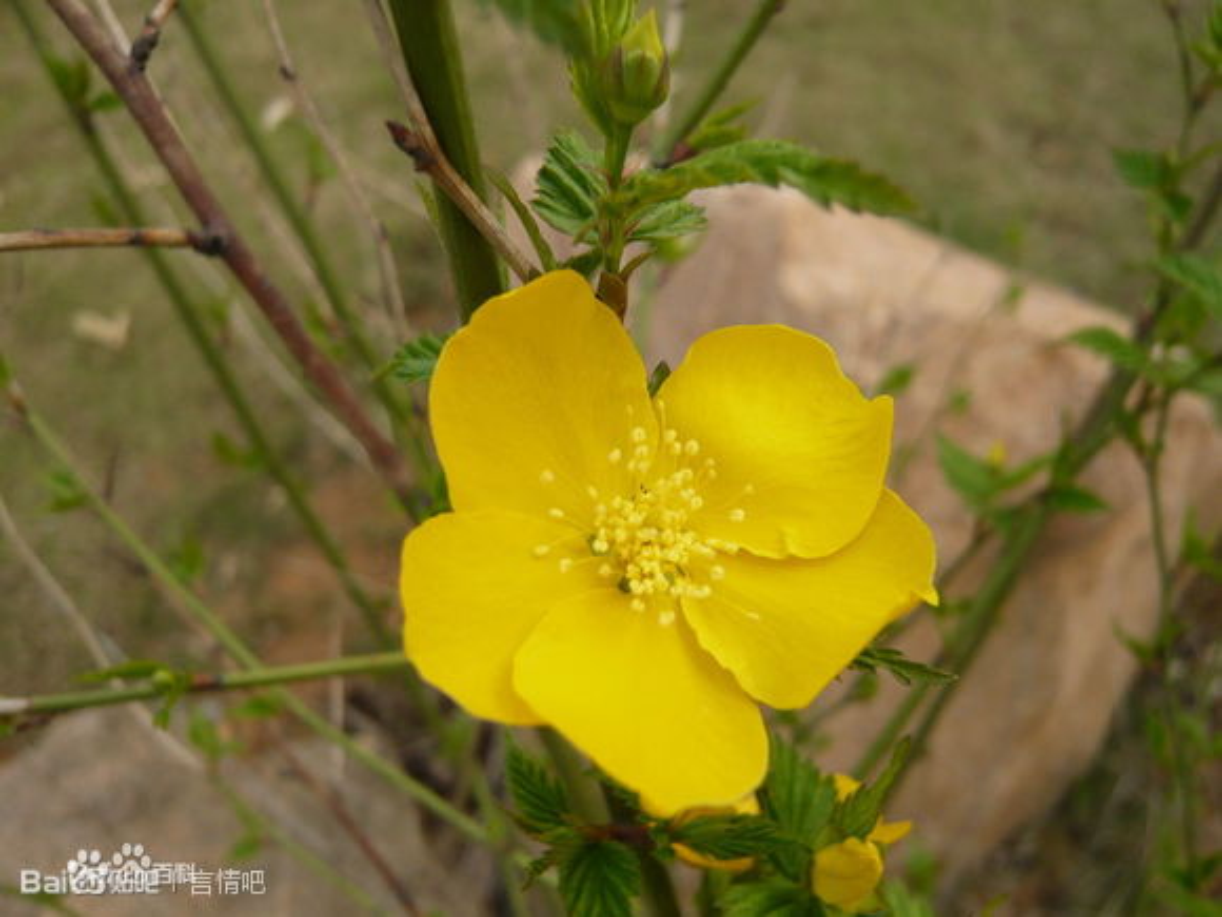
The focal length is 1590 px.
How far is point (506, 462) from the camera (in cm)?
13.1
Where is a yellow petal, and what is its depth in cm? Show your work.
Position in the image: (814, 606)
Endpoints: (717, 658), (932, 542)
Apparent size = √((932 − 717)² + (658 − 542)²) = 244 px
Physical size ≈ 2.0 cm
Distance from the camera = focal length × physical size / apparent size = 1590 × 2.0 / 244 = 13.0 cm
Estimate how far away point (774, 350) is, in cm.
13.2
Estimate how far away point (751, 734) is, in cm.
12.1
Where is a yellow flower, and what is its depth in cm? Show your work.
Position in the image: (654, 538)
Endpoints: (439, 454), (885, 622)
Apparent size = √((885 − 439)² + (622 − 454)²) = 477 px
Physical size ≈ 3.9 cm
Distance from the camera = focal length × physical size / apparent size = 1590 × 3.9 / 477 = 13.0 cm
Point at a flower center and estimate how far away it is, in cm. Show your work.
Position in the image: (652, 525)
Endpoints: (645, 610), (664, 428)
Apparent size = √((664 − 645)² + (610 − 428)²) = 183 px
Physical size ≈ 1.6 cm
Distance from the camera = focal length × physical size / apparent size = 1590 × 1.6 / 183 = 13.9 cm
